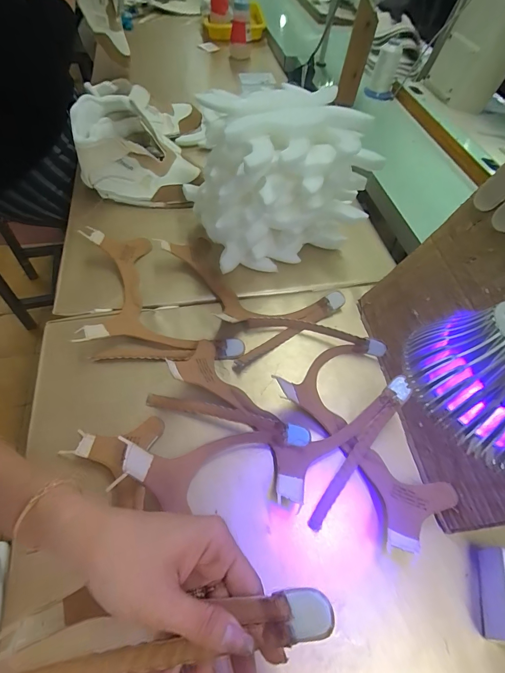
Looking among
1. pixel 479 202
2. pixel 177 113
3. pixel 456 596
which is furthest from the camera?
pixel 177 113

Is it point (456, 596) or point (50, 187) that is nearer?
point (456, 596)

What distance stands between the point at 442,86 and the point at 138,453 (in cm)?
98.1

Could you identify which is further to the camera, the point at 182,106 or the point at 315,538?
the point at 182,106

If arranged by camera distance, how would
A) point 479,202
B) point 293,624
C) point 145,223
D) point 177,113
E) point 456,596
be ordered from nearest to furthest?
point 293,624 < point 456,596 < point 479,202 < point 145,223 < point 177,113

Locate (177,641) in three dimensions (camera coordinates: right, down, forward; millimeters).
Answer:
(-45, 181, 208)

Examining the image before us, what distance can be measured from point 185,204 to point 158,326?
0.258 metres

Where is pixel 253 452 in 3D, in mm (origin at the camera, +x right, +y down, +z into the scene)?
(1, 128, 384)

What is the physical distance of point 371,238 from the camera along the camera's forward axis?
598mm

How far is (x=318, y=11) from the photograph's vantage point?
3.824 ft

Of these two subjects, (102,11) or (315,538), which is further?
(102,11)

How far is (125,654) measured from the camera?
7.94 inches

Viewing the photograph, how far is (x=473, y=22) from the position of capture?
2.389ft

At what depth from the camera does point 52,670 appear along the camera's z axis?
0.199m

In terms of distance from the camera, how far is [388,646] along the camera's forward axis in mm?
301

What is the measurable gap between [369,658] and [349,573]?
0.060 meters

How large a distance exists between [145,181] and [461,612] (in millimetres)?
702

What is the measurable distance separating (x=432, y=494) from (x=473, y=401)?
0.768 feet

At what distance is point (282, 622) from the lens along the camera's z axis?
0.659 ft

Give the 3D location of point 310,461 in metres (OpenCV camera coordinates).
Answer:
(0.063, 0.136, 0.381)

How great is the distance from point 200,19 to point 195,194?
2.867 feet

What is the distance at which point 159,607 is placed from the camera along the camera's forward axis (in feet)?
0.630

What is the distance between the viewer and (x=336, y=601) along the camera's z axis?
1.027ft
